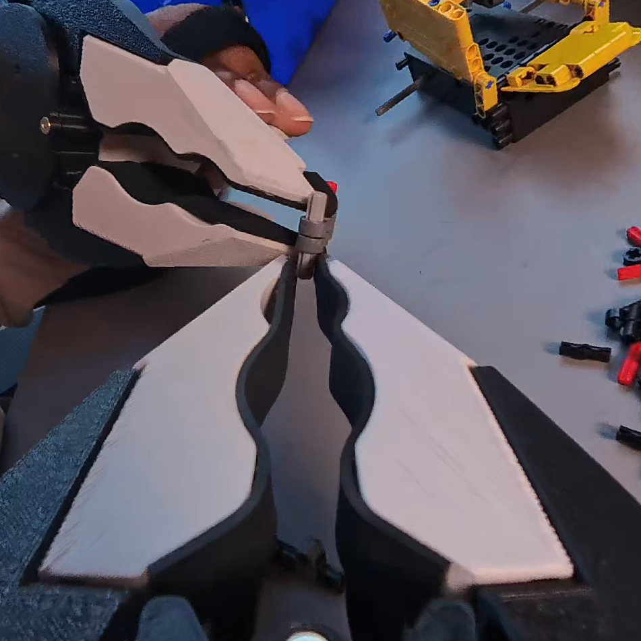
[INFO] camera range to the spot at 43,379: 33.5 cm.
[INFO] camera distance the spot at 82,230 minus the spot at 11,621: 13.7 cm.
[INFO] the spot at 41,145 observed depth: 19.2 cm.
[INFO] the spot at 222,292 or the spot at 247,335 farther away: The spot at 222,292.
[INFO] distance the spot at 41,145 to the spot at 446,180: 19.1 cm.
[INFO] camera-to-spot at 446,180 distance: 28.6 cm.
